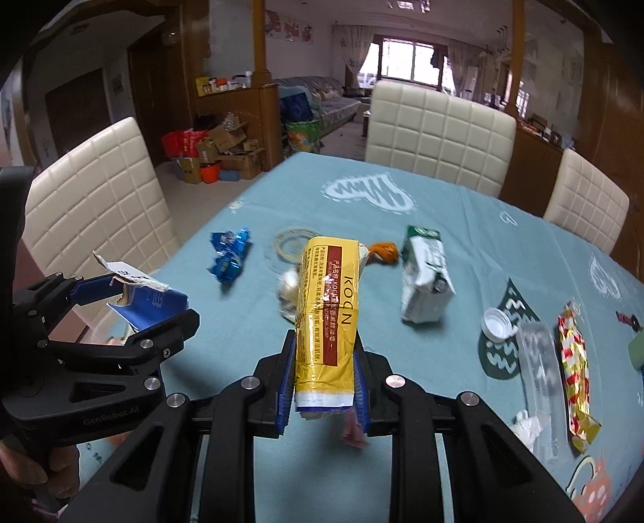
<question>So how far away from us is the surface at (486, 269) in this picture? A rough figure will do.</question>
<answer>Depth: 29 centimetres.</answer>
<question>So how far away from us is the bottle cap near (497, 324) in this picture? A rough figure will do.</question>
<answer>Depth: 22 centimetres.</answer>
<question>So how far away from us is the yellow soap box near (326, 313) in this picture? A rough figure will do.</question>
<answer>Depth: 10 centimetres.</answer>
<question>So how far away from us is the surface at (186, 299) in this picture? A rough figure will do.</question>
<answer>Depth: 14 centimetres.</answer>
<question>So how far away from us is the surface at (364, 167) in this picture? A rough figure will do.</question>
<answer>Depth: 50 centimetres.</answer>
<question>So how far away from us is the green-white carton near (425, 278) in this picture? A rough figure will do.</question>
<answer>Depth: 20 centimetres.</answer>
